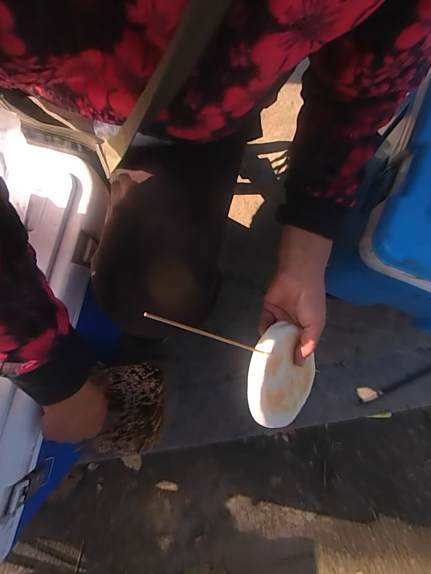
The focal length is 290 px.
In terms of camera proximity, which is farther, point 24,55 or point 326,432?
point 326,432

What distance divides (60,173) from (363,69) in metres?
0.362

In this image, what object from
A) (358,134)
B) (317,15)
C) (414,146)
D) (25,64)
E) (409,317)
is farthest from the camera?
(409,317)

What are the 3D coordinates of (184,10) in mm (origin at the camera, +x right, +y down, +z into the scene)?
(-17, -157, 166)

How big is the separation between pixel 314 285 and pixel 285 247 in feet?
0.186

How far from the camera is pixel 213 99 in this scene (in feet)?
0.753

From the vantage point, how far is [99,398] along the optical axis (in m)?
0.370

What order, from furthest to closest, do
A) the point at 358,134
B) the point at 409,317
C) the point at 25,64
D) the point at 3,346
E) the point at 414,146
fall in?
the point at 409,317 > the point at 414,146 > the point at 358,134 > the point at 3,346 > the point at 25,64

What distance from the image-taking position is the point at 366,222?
0.447m

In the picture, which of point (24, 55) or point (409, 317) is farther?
point (409, 317)

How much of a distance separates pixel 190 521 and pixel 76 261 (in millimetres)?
783

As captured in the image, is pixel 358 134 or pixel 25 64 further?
pixel 358 134

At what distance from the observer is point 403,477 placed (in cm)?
81.5

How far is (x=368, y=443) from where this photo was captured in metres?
0.834

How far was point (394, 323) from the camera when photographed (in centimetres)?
71.6

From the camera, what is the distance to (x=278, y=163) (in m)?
0.780

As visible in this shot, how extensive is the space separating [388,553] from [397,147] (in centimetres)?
100.4

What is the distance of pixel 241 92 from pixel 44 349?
27.6cm

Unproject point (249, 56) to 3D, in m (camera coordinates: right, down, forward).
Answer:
(0.022, -0.151, 0.193)

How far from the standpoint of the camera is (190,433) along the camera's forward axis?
703 mm

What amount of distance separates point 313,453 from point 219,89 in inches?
36.01

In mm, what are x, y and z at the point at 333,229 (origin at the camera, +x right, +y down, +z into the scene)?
(136, -67, 340)

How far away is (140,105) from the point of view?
0.234m
